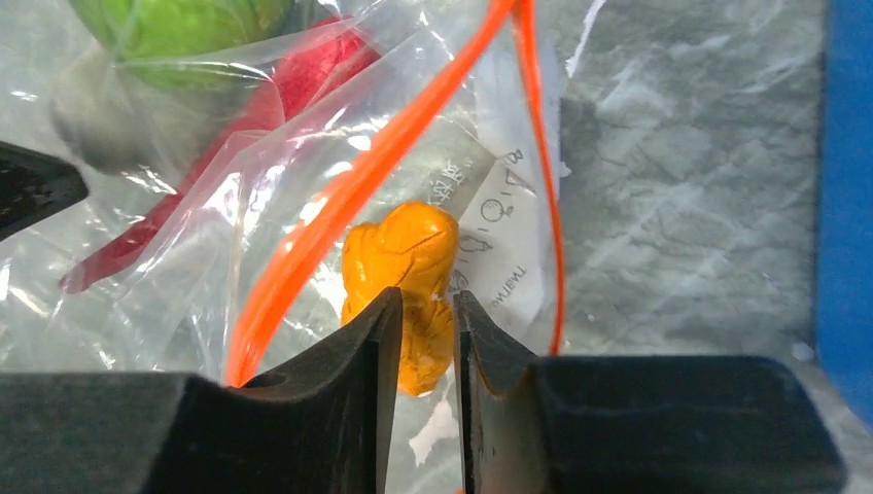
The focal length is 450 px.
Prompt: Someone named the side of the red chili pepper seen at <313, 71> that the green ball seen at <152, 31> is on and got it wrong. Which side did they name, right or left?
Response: Right

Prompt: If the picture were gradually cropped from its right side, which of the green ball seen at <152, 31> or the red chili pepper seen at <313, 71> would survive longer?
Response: The green ball

